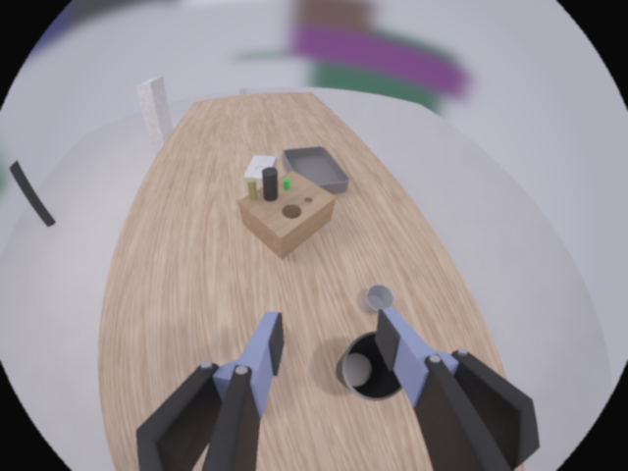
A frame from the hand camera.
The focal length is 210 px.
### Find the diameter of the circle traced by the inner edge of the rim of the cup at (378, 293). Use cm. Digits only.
4.3

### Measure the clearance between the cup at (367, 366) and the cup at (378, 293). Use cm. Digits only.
5.7

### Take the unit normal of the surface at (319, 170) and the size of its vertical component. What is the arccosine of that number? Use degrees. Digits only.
0

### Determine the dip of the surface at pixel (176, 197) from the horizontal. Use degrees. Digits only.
0

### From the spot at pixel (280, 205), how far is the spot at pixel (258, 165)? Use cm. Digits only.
23.0

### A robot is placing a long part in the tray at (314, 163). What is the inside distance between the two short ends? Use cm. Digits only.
17.1

